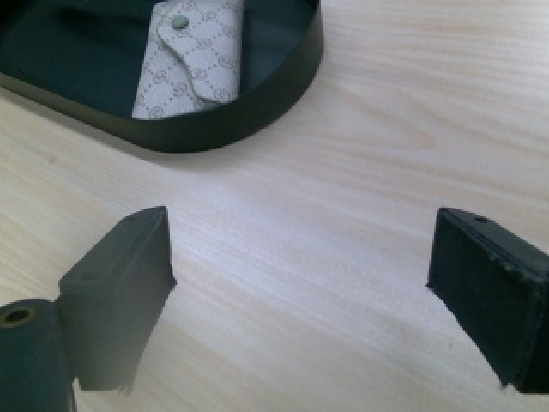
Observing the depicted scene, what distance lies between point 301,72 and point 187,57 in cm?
6.2

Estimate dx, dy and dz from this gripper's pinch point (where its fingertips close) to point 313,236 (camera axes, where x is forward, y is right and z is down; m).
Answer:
(0.060, 0.011, 0.007)

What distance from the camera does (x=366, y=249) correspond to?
6.51 inches

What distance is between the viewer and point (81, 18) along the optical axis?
29.5cm

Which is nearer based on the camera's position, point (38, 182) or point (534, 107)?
point (534, 107)

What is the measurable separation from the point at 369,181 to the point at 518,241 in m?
0.10

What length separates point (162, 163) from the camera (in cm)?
21.0

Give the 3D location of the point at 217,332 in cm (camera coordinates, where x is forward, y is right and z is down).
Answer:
(16.2, -2.5, 5.5)

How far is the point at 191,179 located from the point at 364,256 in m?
0.10

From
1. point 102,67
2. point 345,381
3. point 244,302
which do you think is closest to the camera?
point 345,381

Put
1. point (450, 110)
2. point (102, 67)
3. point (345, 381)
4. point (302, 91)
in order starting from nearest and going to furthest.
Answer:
point (345, 381)
point (450, 110)
point (302, 91)
point (102, 67)

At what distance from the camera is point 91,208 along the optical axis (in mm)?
206

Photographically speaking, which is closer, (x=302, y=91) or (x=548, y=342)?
(x=548, y=342)

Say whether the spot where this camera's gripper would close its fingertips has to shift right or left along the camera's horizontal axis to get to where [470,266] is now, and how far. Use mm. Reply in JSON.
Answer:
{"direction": "right", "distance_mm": 37}

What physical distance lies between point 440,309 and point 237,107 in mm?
129

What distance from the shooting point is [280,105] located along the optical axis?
0.20 meters

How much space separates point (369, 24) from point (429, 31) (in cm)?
3.5

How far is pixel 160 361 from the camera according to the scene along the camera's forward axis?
16.1cm

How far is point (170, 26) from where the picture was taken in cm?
21.8

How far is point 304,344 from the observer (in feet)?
0.50

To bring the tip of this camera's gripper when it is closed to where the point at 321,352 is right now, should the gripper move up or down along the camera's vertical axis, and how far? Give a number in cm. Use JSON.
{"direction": "down", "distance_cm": 5.2}

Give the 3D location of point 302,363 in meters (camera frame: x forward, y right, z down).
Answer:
(0.149, 0.011, 0.063)

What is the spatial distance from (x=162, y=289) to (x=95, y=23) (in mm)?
279

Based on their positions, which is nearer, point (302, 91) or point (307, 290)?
point (307, 290)

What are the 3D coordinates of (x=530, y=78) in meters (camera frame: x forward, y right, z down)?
(0.188, 0.129, -0.064)

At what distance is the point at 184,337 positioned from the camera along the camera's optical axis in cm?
16.3

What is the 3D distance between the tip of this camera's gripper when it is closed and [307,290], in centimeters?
5.9
